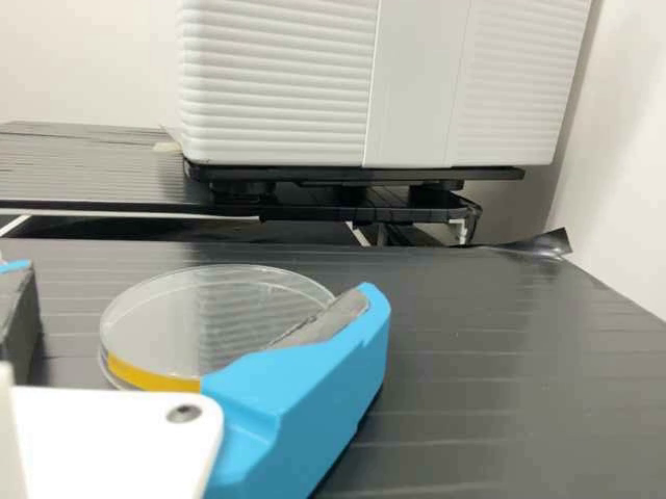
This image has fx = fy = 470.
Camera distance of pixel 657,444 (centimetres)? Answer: The camera is 13.8 centimetres from pixel 657,444.
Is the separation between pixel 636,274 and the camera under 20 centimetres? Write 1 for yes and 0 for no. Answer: 0
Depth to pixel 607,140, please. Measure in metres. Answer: Estimated at 0.393 metres.
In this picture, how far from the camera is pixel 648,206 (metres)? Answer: Roughly 0.363 metres.
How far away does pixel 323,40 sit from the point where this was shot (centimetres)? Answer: 31.0 centimetres, roughly.
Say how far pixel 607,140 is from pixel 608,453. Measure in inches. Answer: It comes to 13.2 inches.
